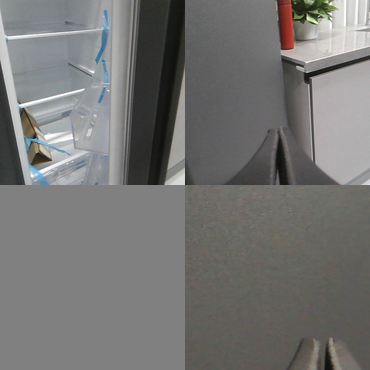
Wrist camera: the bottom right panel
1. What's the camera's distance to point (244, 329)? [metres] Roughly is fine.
0.35 m
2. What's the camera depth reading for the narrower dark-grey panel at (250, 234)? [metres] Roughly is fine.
0.34 m
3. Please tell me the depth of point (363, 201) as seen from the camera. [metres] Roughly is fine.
0.38 m
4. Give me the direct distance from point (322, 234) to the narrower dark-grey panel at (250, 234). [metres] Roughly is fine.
0.08 m
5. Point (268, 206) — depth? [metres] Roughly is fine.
0.34 m
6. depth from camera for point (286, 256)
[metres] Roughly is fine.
0.36 m
